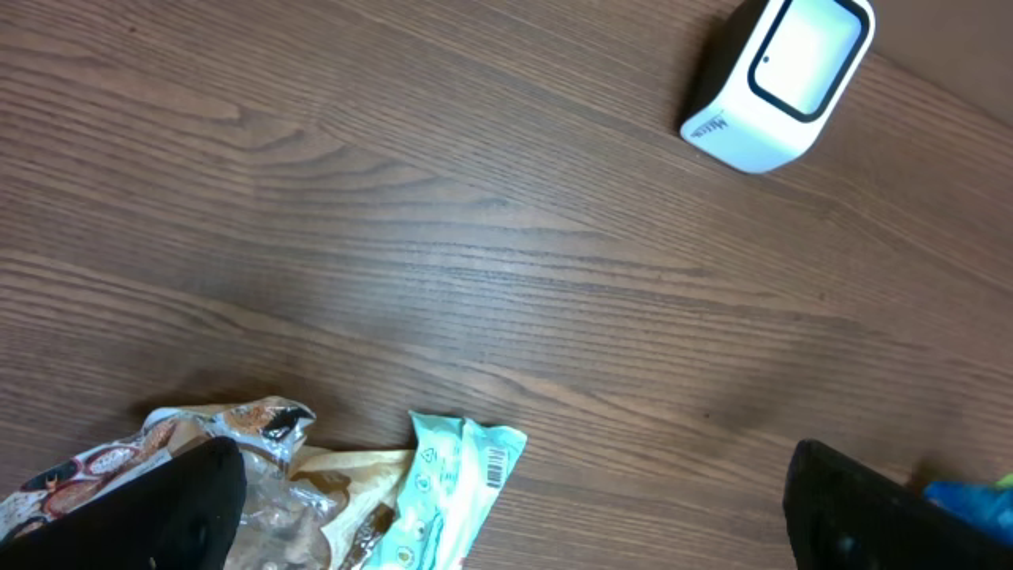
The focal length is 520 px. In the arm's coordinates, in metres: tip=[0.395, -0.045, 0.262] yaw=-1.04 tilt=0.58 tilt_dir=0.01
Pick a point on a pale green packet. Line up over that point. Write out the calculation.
Pale green packet: pixel (469, 453)
Spot straight below the gripper: (383, 347)
Error right in the image: about 0.049 m
Error up in the image: about -0.062 m
Image right, in the arm's axes = (cos(yaw), sin(yaw)) = (cos(-1.04), sin(-1.04)) = (0.506, -0.862)
Image up, in the arm's axes = (-sin(yaw), cos(yaw)) = (0.862, 0.506)
Move = error right * image right + error up * image up = 0.049 * (0.506, -0.862) + (-0.062) * (0.862, 0.506) = (-0.029, -0.074) m
Goal = tip + move = (0.395, -0.045) + (-0.029, -0.074) = (0.366, -0.119) m
Distance to move = sqrt((-0.029)^2 + (-0.074)^2) = 0.079 m
Lined up to begin with (within 0.02 m)? 0.079 >= 0.02, so no
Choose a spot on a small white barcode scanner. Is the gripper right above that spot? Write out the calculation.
Small white barcode scanner: pixel (789, 46)
Spot straight below the gripper: (383, 347)
Error right in the image: about 0.271 m
Error up in the image: about 0.217 m
Image right, in the arm's axes = (cos(yaw), sin(yaw)) = (cos(-1.04), sin(-1.04)) = (0.506, -0.862)
Image up, in the arm's axes = (-sin(yaw), cos(yaw)) = (0.862, 0.506)
Move = error right * image right + error up * image up = 0.271 * (0.506, -0.862) + 0.217 * (0.862, 0.506) = (0.324, -0.124) m
Goal = tip + move = (0.395, -0.045) + (0.324, -0.124) = (0.719, -0.169) m
Distance to move = sqrt(0.324^2 + (-0.124)^2) = 0.347 m
Lined up (within 0.02 m)? 0.347 >= 0.02, so no
